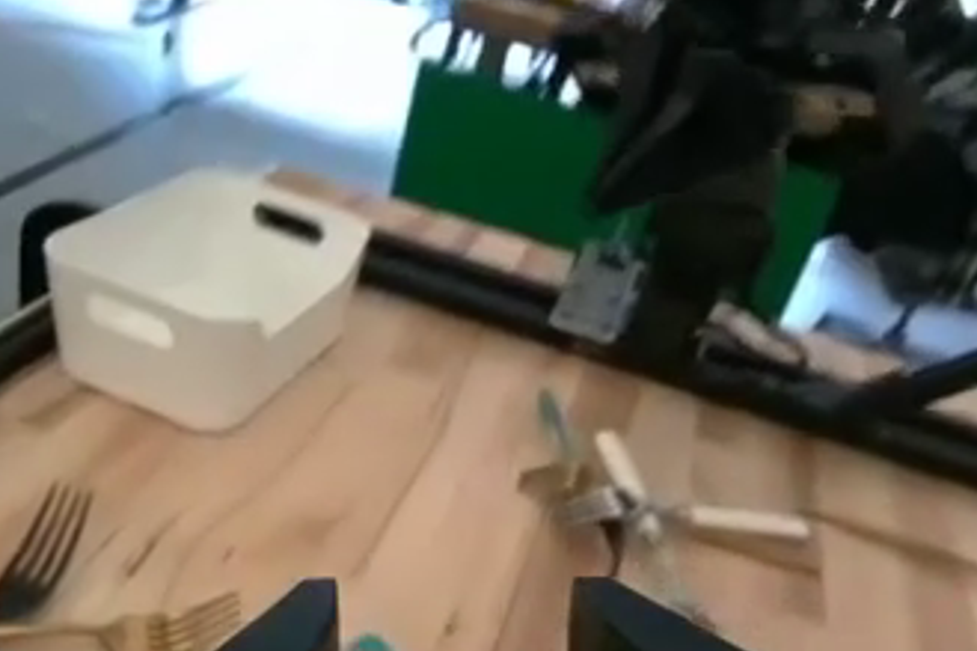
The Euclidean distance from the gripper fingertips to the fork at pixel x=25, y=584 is 14.8 inches.
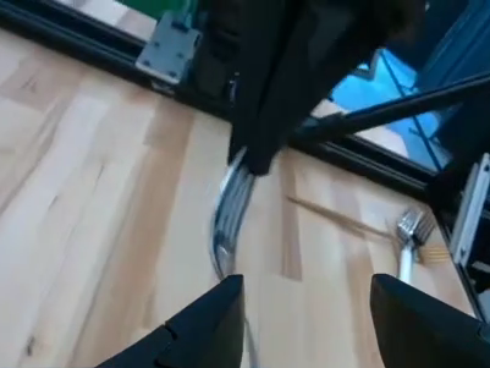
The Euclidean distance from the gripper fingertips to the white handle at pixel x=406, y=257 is 14.7 inches.
